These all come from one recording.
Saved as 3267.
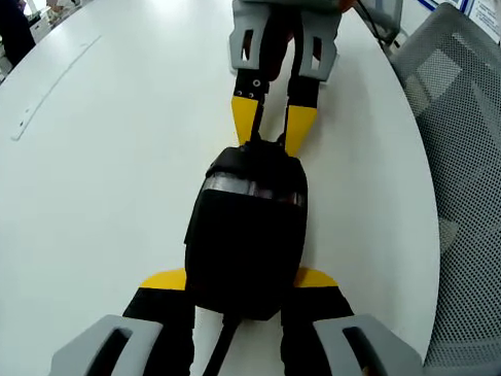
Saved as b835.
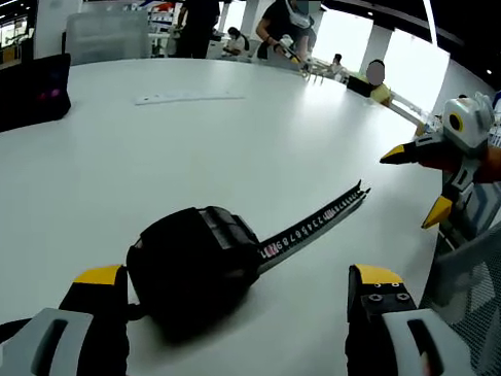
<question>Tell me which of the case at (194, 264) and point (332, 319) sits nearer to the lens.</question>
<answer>the case at (194, 264)</answer>
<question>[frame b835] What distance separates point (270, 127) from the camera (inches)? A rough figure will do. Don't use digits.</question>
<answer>eighteen inches</answer>
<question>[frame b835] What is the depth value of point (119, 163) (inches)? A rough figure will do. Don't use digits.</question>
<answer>ten inches</answer>
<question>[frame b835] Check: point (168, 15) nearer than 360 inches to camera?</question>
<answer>yep</answer>
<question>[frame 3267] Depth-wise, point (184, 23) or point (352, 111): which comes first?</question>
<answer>point (352, 111)</answer>
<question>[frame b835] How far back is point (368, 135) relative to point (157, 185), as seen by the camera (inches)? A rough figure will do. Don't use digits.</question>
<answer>fifteen inches</answer>
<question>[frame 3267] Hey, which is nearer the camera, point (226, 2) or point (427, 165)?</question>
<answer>point (427, 165)</answer>
